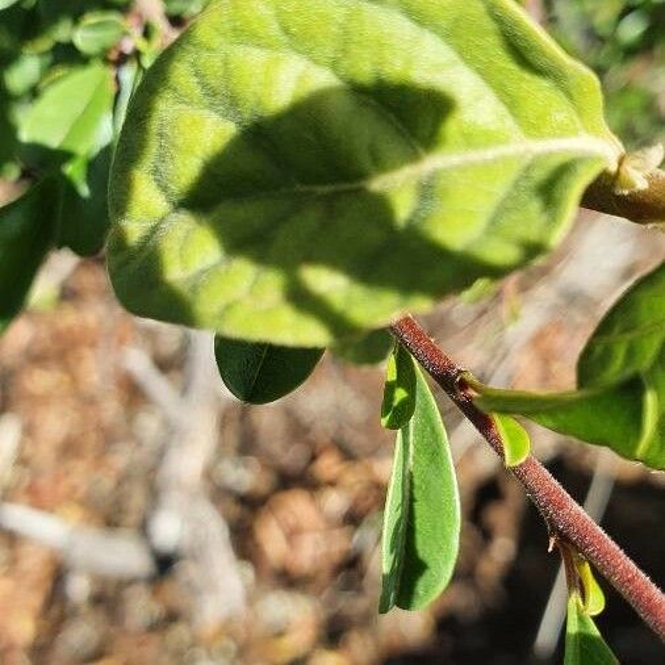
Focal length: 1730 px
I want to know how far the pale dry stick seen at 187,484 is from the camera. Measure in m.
0.878
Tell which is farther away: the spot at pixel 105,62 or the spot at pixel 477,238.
spot at pixel 105,62
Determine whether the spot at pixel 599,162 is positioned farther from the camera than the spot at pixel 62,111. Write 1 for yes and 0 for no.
0
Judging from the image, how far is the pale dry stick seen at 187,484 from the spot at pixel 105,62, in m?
0.428
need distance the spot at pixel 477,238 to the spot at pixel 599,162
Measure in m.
0.034
